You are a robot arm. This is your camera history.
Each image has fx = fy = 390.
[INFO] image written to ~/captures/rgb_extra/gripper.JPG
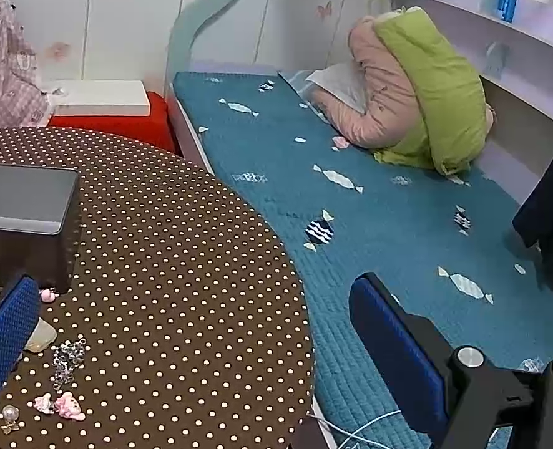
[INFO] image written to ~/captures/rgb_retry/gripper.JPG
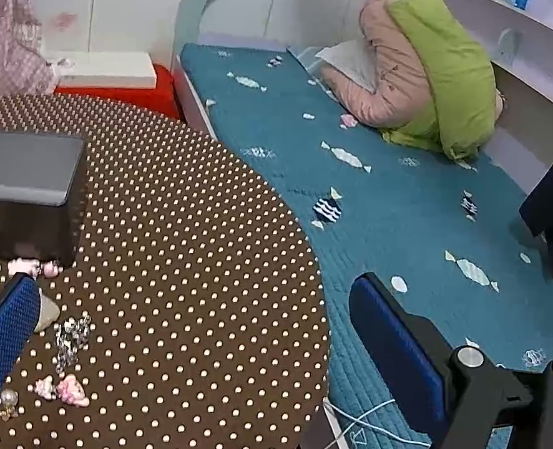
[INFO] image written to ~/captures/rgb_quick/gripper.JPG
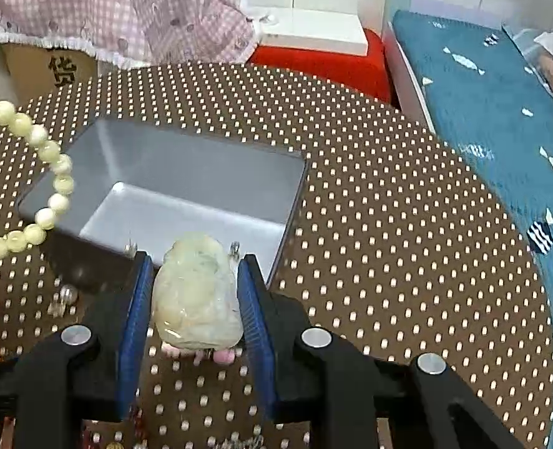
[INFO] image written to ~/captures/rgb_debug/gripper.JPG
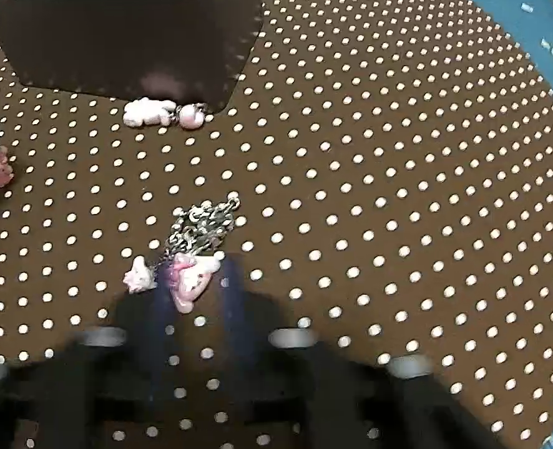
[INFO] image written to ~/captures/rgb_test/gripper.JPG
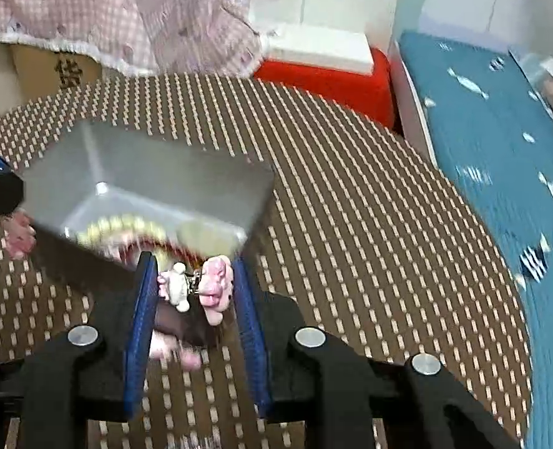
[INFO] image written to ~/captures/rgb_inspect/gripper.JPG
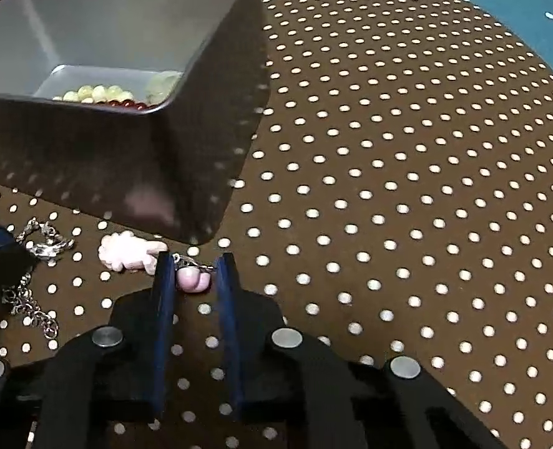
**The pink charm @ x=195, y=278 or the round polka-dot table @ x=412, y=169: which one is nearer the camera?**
The pink charm

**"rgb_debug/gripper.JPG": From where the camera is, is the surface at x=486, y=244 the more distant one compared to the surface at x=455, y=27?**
No

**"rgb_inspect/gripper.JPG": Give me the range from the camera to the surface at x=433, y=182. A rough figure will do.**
15 cm

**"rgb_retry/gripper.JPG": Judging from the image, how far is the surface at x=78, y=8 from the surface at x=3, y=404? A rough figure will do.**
158 cm

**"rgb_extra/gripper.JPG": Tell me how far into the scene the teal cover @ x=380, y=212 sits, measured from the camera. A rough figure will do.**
106 cm

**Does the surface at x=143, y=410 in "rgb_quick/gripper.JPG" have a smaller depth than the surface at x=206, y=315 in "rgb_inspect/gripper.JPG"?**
No

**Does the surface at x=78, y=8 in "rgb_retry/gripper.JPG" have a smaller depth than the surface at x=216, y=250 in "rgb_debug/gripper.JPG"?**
No

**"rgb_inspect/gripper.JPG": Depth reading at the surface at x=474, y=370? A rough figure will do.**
12 cm

